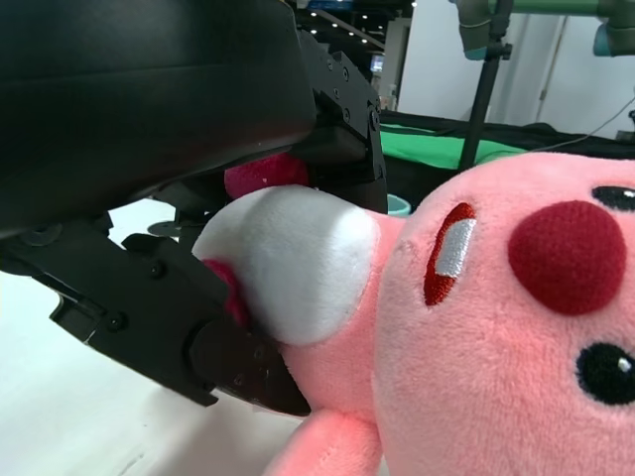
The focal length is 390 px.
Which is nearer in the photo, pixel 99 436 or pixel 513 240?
pixel 513 240

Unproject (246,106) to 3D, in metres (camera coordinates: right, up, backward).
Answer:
(-0.014, 0.025, -0.074)

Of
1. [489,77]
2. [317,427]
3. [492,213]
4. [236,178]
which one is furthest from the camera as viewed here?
[489,77]

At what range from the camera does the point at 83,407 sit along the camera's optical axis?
206 mm

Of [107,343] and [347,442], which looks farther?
[347,442]

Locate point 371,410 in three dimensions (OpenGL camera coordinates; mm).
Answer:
(12, -42, -96)

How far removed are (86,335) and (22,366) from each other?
0.210 meters

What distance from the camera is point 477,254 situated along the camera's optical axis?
0.076 metres

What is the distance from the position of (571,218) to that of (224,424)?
0.654 ft

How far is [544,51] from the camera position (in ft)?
5.885

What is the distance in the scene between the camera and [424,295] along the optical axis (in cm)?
7.7

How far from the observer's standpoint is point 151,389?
0.737 ft

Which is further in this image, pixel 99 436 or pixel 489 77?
pixel 489 77

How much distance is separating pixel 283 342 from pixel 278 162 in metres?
0.060

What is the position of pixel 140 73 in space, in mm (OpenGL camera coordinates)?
(-28, 25, -59)

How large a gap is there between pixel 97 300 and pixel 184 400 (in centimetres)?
17.2

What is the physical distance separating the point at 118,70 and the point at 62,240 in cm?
3.2

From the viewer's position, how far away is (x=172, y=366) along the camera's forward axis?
8.4 centimetres

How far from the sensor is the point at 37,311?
0.905ft

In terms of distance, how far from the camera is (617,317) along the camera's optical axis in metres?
0.063

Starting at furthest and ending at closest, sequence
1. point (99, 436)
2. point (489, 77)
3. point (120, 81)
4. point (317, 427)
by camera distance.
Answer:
point (489, 77)
point (99, 436)
point (317, 427)
point (120, 81)

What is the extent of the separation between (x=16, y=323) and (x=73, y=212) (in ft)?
0.880

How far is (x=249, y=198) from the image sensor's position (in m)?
0.121
